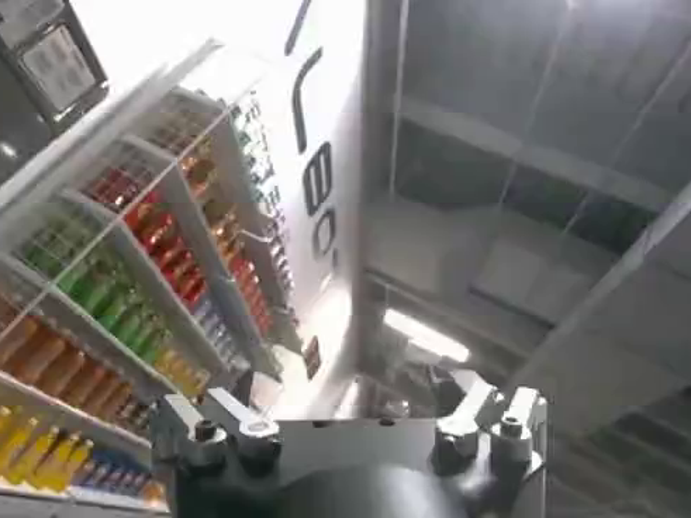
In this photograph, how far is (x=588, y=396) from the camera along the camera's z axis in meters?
5.512

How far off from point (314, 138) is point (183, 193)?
165.3cm

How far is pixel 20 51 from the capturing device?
0.644 meters

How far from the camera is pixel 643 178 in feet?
11.782

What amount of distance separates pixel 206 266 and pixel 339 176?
1959 millimetres

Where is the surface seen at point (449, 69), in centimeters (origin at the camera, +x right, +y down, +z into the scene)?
(80.3, -146.8, 367.9)

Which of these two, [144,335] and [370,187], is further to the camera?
[370,187]

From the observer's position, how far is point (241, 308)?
2.835m

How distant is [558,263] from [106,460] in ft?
13.991

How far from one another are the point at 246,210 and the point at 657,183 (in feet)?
10.162

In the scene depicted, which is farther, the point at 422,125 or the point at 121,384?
the point at 422,125

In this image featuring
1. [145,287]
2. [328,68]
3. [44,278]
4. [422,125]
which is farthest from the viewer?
[422,125]

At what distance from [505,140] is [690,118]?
1.196 metres

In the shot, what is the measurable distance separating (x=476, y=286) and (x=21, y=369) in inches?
195.25

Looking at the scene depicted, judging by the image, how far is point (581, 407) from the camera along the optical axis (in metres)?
5.826

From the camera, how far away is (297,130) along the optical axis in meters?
3.076

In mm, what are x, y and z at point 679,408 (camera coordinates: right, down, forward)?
(3448, 1550, 4917)

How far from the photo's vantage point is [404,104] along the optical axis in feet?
13.277

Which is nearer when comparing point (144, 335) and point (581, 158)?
point (144, 335)

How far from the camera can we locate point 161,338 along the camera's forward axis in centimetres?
231.0

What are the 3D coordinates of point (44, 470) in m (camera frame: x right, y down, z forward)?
(-1.264, 0.887, 1.861)

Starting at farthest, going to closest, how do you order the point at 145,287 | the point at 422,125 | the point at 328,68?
the point at 422,125 → the point at 328,68 → the point at 145,287

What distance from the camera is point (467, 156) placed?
430.5 cm
